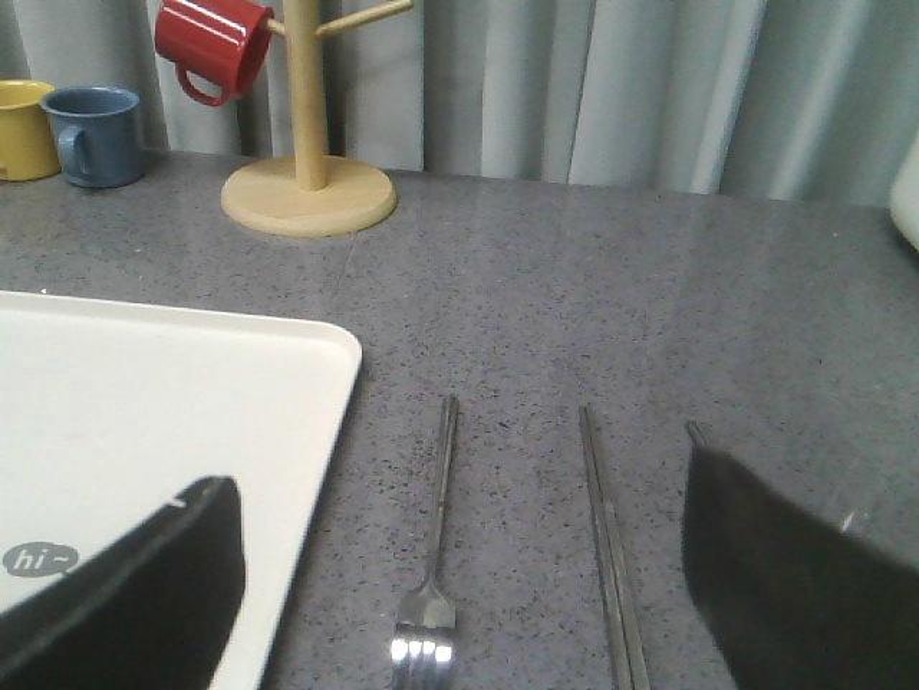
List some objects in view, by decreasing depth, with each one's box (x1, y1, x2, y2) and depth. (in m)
wooden mug rack: [221, 0, 414, 237]; 0.616 m
white object: [890, 134, 919, 249]; 0.601 m
blue mug: [40, 86, 145, 188]; 0.586 m
red mug: [155, 0, 274, 106]; 0.523 m
white tray: [0, 290, 362, 690]; 0.389 m
metal chopstick: [579, 405, 650, 690]; 0.299 m
silver fork: [391, 395, 458, 690]; 0.289 m

